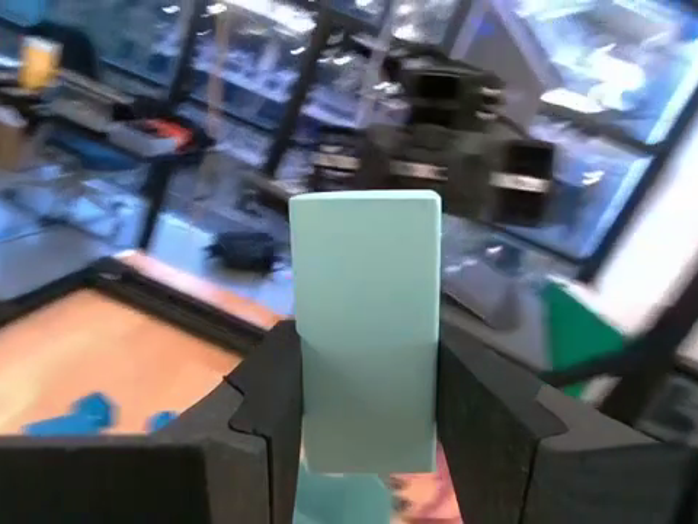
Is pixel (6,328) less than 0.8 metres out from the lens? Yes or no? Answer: Yes
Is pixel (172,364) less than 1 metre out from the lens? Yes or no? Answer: Yes
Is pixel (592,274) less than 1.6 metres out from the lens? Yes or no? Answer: No
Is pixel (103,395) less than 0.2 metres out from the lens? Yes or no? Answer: No
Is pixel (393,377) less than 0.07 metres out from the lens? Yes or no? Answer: No
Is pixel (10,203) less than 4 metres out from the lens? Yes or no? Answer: Yes
